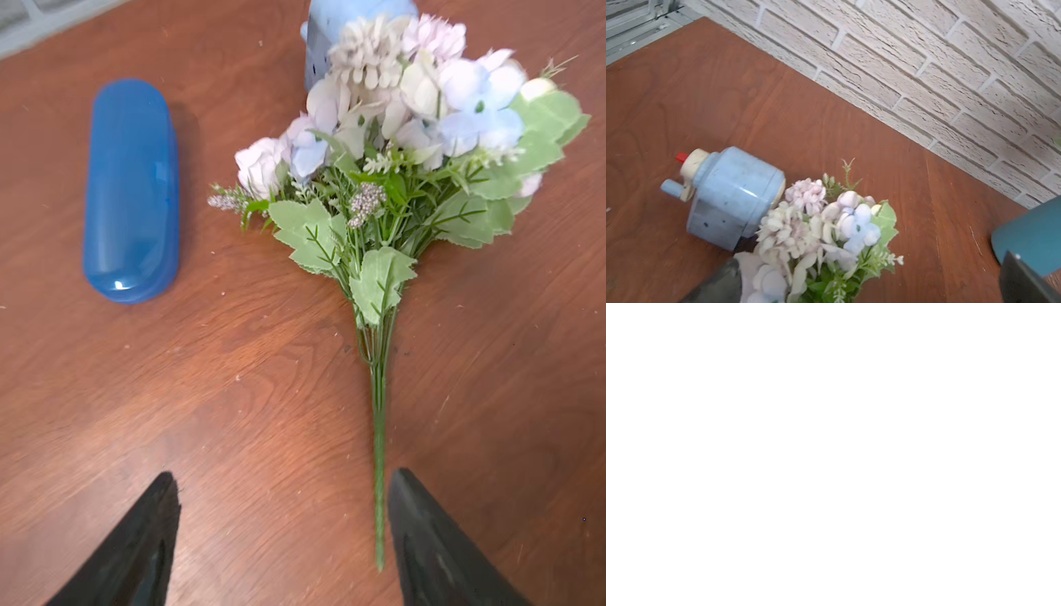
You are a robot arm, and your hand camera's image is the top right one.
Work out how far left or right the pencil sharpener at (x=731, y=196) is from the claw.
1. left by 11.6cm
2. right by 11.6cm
1
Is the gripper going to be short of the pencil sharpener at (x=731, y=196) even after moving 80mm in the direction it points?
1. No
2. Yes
2
